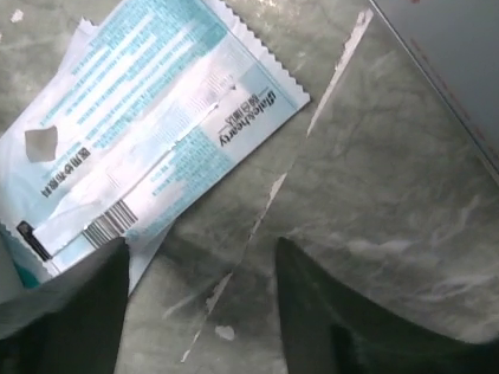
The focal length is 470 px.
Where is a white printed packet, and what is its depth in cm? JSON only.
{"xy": [147, 115], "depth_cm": 14.3}
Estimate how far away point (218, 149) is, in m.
0.142
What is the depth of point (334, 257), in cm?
15.0
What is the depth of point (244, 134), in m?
0.142
